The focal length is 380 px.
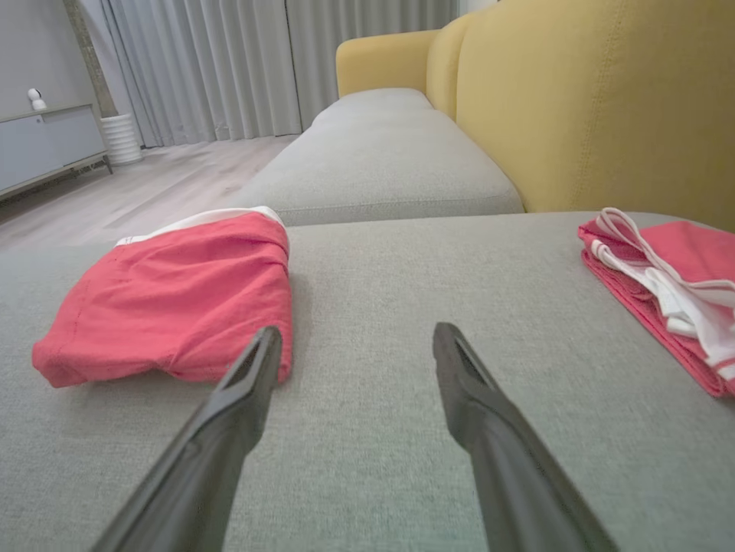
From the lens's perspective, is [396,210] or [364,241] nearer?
[364,241]

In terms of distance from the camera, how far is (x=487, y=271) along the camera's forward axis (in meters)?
0.324

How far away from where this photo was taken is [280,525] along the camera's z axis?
0.159m

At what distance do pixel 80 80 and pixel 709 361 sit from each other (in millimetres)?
4155

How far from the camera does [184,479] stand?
0.188 feet

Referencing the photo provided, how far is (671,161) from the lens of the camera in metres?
0.537

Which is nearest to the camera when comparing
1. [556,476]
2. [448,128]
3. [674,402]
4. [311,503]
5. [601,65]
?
[556,476]

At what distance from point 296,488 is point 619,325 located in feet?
0.756

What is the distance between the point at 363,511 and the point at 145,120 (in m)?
4.577

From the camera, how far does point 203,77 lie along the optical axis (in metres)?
3.614

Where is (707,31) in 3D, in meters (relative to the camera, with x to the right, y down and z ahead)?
(0.408, -0.294, 0.465)

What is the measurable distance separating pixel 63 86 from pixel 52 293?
3585mm

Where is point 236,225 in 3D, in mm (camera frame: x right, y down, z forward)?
(-100, -38, 285)

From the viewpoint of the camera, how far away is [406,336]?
0.831ft

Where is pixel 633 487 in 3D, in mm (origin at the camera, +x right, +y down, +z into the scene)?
(121, 96, 165)

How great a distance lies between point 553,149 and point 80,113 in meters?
3.194

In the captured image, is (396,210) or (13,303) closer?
(13,303)

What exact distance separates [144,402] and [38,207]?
2.822 meters

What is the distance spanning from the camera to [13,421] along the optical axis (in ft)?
0.694

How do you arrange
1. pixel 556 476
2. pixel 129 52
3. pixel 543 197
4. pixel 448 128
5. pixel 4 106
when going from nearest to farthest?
pixel 556 476, pixel 543 197, pixel 448 128, pixel 4 106, pixel 129 52

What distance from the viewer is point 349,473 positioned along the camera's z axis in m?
0.176

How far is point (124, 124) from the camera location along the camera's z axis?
10.189 feet

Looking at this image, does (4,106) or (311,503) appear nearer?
(311,503)
